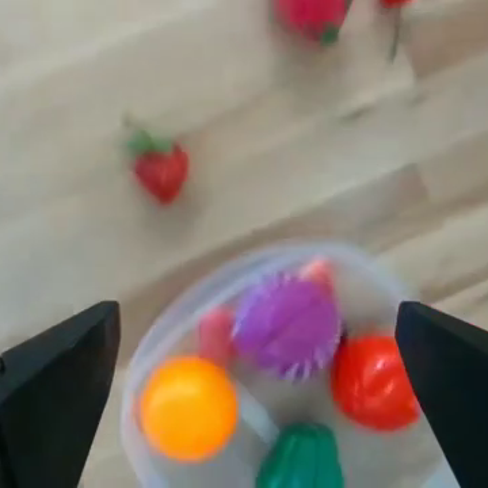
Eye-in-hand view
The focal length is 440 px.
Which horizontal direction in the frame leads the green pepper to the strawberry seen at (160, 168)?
left
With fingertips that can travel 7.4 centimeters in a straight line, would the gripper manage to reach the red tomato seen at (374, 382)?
no
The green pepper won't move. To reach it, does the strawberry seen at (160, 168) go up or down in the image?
down
